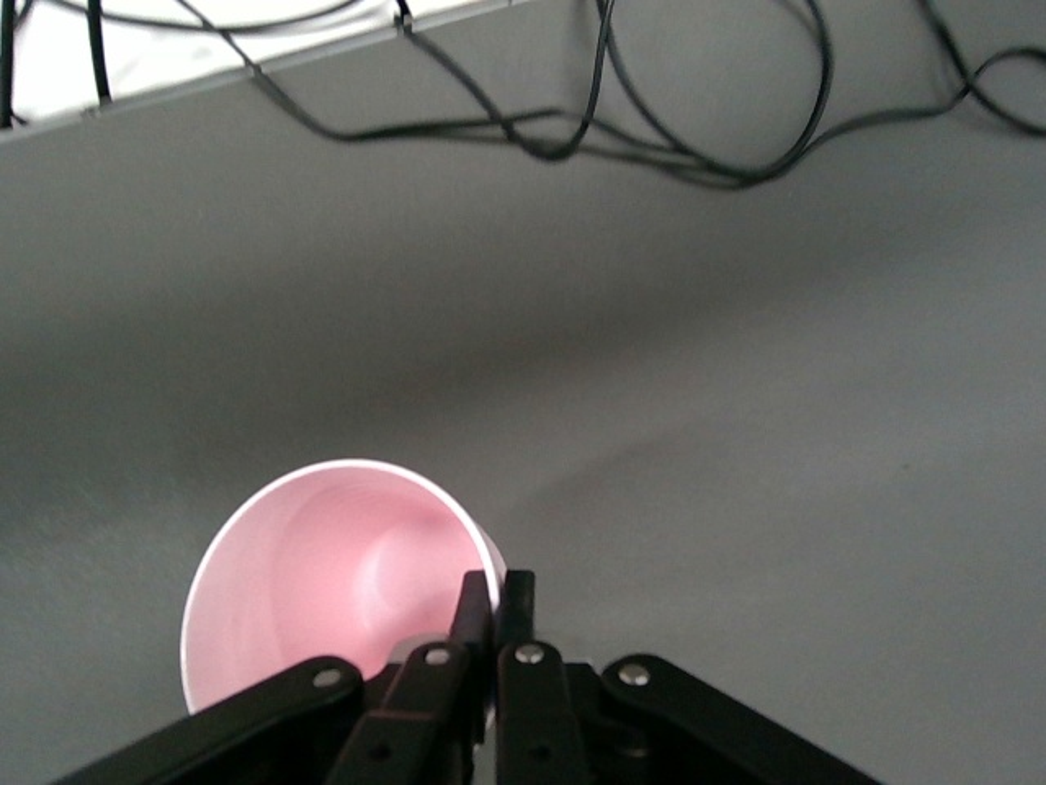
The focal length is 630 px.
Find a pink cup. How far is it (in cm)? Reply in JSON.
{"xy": [347, 556], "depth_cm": 20.9}
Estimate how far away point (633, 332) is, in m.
0.317
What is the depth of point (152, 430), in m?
0.294
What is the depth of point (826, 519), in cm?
31.3
